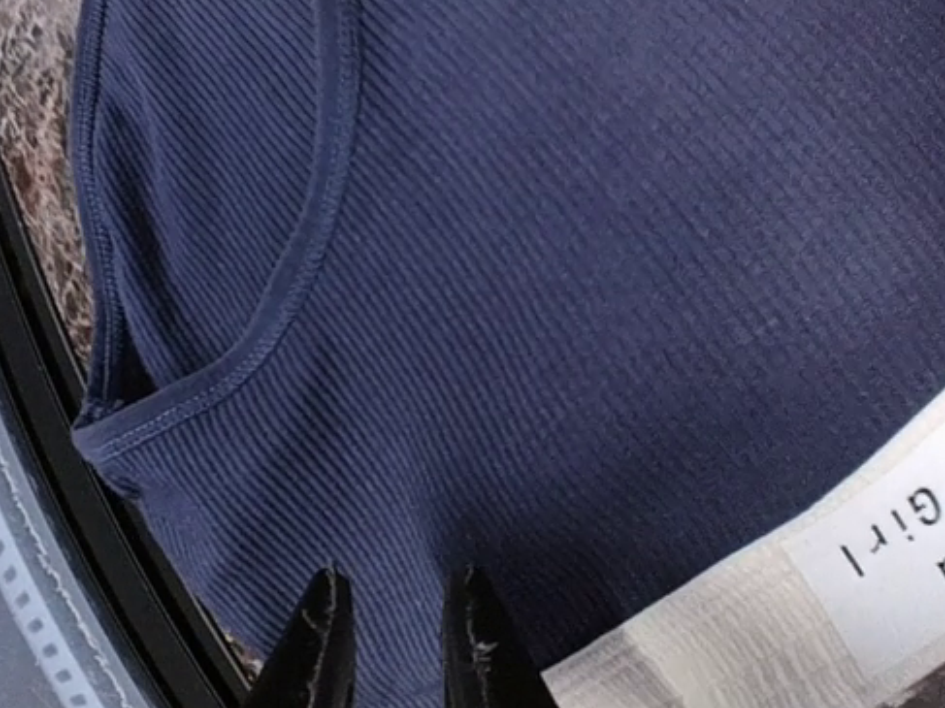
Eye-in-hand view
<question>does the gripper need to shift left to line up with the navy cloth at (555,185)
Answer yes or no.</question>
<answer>no</answer>
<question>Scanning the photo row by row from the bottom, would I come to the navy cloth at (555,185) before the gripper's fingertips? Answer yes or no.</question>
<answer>no</answer>
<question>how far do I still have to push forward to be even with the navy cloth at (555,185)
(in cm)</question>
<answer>about 3.1 cm</answer>
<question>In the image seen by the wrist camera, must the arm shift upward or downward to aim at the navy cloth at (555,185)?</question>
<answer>up</answer>
